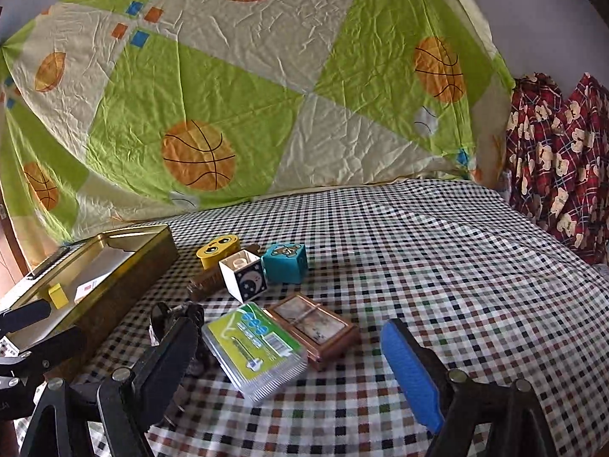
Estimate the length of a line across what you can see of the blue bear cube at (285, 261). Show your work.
Physical size ≈ 4.2 cm
Endpoints: (285, 243), (285, 282)
Apparent size = 282 - 243 = 39 px
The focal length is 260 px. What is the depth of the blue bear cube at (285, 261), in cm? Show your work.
Depth = focal length × physical size / apparent size = 260 × 4.2 / 39 = 28.0 cm
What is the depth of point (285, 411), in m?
0.142
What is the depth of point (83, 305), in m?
0.198
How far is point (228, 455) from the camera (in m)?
0.116
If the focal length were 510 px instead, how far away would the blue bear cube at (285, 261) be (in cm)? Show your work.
Depth = focal length × physical size / apparent size = 510 × 4.2 / 39 = 54.9 cm
